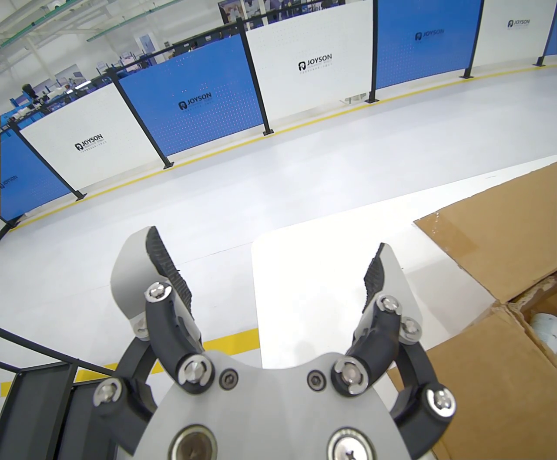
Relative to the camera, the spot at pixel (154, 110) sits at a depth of 231.4cm.
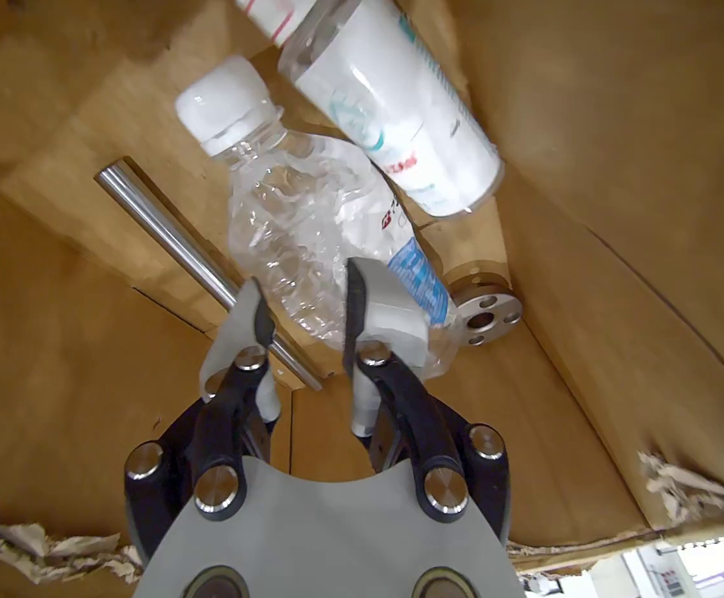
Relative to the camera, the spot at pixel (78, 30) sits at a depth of 9.3cm.
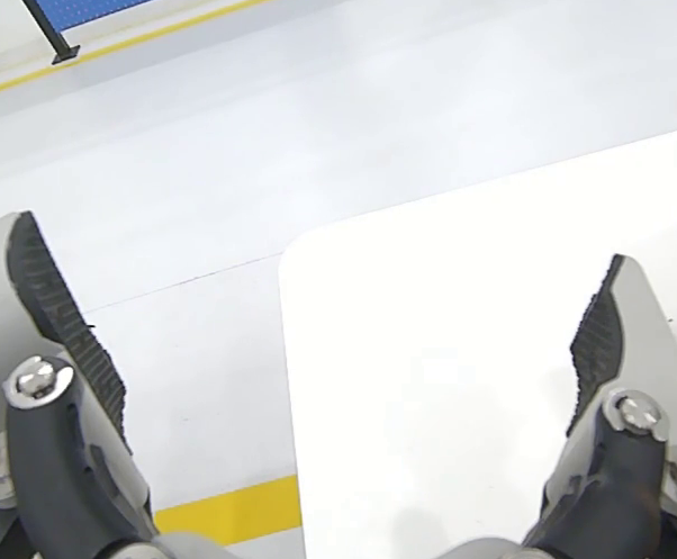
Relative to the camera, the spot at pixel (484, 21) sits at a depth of 196.5cm.
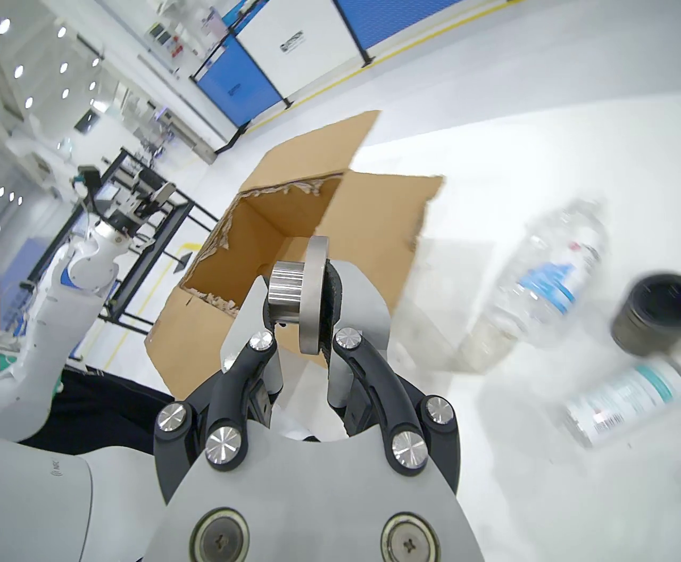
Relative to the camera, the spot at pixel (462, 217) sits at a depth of 38.0cm.
